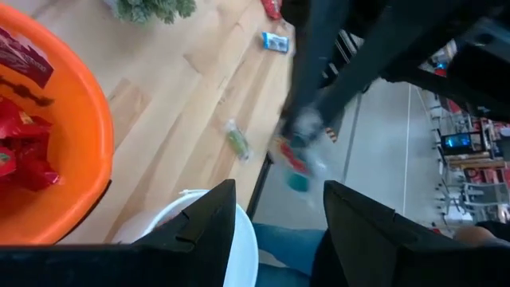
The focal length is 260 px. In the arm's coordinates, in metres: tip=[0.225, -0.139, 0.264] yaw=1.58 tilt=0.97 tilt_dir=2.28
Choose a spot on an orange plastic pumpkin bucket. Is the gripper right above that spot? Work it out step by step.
Orange plastic pumpkin bucket: at (49, 83)
Going straight down, the gripper lands at: (88, 196)
Error right in the image: about -0.061 m
Error up in the image: about 0.085 m
Image right, in the arm's axes = (cos(yaw), sin(yaw)) = (cos(1.58), sin(1.58)) = (-0.009, 1.000)
Image up, in the arm's axes = (-sin(yaw), cos(yaw)) = (-1.000, -0.009)
Move = error right * image right + error up * image up = -0.061 * (-0.009, 1.000) + 0.085 * (-1.000, -0.009) = (-0.084, -0.062) m
New position = tip + move = (0.225, -0.139) + (-0.084, -0.062) = (0.141, -0.201) m
Distance to move = sqrt((-0.084)^2 + (-0.062)^2) = 0.104 m
Lined up (within 0.02 m)? 0.104 >= 0.02, so no
